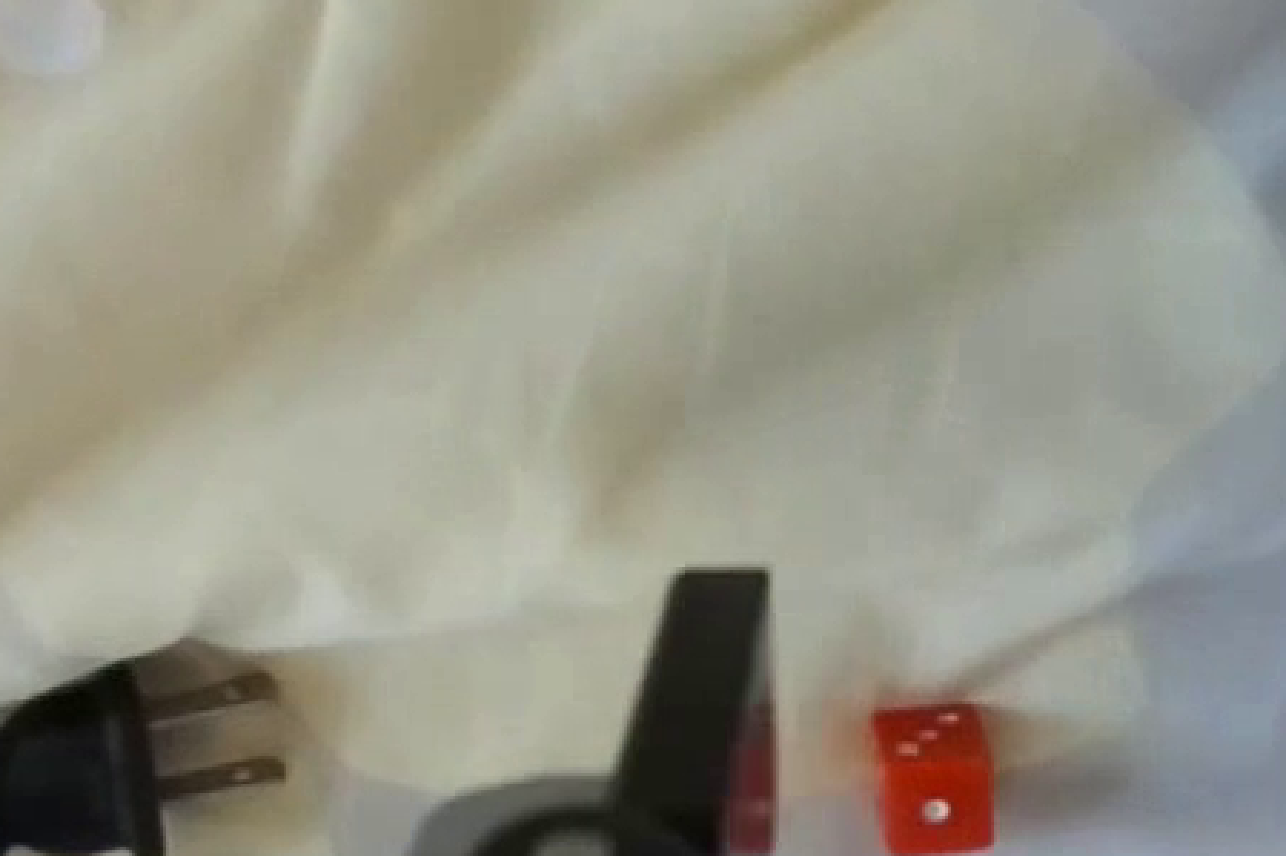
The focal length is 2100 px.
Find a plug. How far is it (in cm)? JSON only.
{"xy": [41, 782], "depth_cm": 26.7}
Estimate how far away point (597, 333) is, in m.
0.248
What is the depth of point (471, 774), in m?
0.286
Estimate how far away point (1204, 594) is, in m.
0.285
